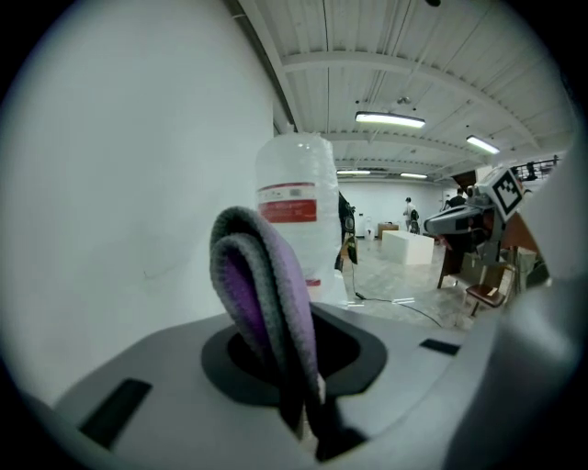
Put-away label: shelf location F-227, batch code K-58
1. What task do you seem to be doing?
Holding or moving a folded cloth
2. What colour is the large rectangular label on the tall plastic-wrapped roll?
Red and white
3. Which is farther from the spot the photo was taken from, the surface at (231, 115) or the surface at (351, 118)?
The surface at (351, 118).
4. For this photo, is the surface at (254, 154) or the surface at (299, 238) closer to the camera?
The surface at (299, 238).
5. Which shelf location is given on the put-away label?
The label gives shelf location F-227.
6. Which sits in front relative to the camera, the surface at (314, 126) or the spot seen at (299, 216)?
The spot seen at (299, 216).
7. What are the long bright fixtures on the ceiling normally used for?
They are normally used to light up the room.
